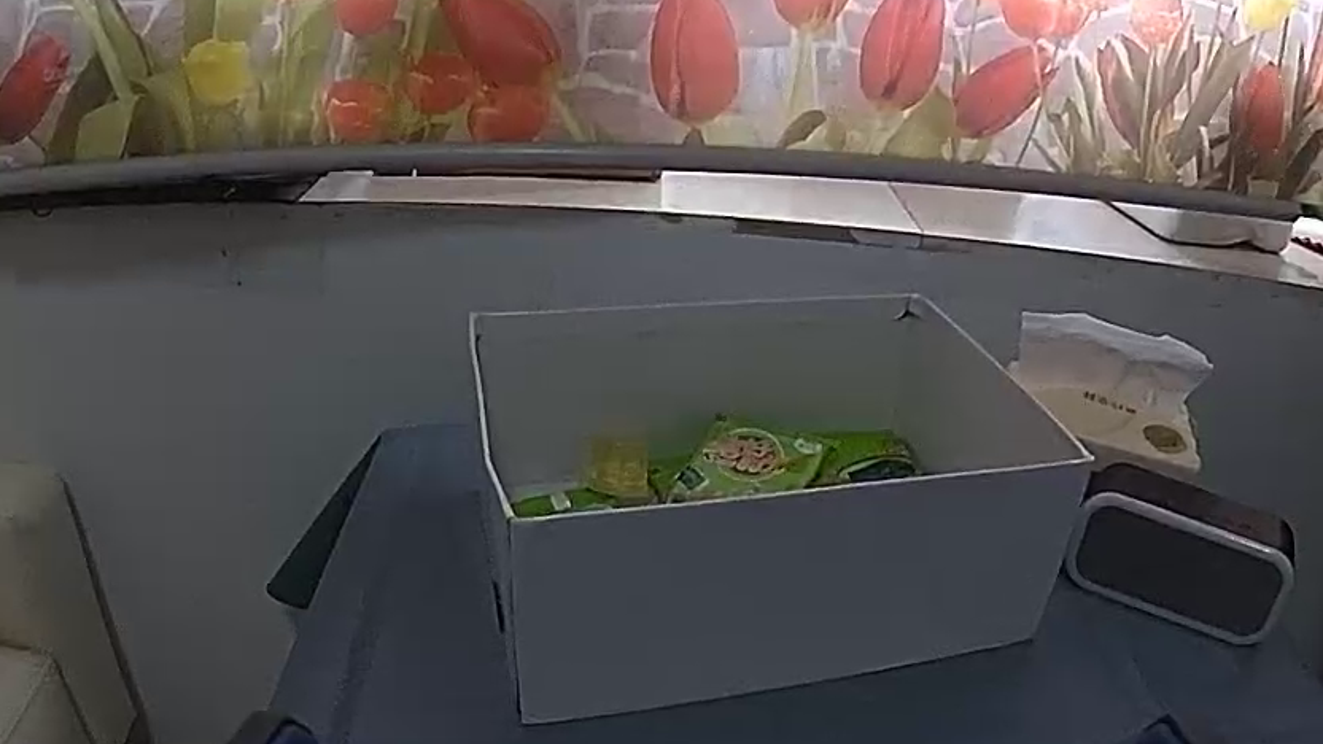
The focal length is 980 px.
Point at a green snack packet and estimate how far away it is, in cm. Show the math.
Location: (746, 460)
Edges: (687, 460), (825, 449)
Span in pixels = sqrt((825 - 687)^2 + (460 - 449)^2) = 138 px
Physical span ≈ 8.3 cm
Depth = focal length * physical span / span in pixels = 980 * 8.3 / 138 = 58.9 cm
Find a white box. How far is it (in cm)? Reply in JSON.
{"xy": [826, 582], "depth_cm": 44.2}
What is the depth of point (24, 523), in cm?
69.8
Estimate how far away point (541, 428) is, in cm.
58.2
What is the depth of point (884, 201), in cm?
77.0
